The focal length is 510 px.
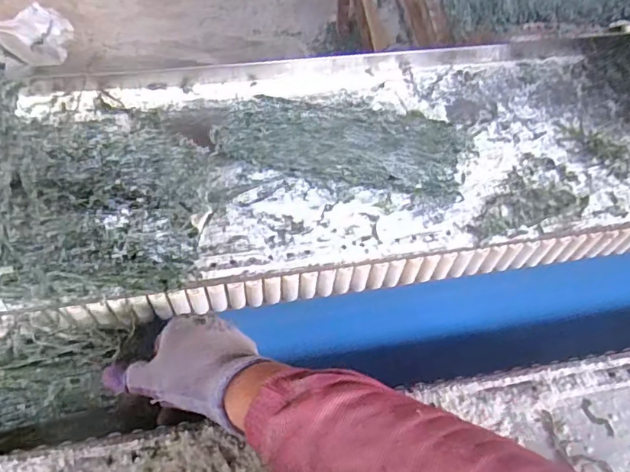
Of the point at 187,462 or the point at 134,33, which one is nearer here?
the point at 187,462

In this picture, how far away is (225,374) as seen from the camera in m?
0.328

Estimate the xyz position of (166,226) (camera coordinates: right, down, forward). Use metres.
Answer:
(-0.119, -0.008, 0.407)

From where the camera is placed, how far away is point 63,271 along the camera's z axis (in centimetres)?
37.7

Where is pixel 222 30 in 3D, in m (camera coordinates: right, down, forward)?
(-0.401, -0.890, 2.192)

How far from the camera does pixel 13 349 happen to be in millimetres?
398

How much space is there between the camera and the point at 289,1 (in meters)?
2.355

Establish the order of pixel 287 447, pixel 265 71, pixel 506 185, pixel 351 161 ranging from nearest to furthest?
1. pixel 287 447
2. pixel 351 161
3. pixel 506 185
4. pixel 265 71

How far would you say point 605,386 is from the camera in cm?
39.6

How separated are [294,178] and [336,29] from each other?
1.885 metres

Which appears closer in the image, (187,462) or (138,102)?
(187,462)

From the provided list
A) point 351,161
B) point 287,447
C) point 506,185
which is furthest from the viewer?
point 506,185

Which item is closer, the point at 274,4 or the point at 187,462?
the point at 187,462

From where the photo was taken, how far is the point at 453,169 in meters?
0.449

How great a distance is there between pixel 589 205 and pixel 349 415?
0.357m

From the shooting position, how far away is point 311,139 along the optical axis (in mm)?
455

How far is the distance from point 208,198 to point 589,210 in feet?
1.203

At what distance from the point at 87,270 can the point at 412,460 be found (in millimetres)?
269

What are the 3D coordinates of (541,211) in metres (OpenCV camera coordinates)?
(0.219, -0.024, 0.489)

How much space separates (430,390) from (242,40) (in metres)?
2.071

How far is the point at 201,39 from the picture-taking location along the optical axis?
2.113m

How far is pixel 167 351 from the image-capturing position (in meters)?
0.363

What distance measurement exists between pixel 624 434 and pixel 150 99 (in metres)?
0.526
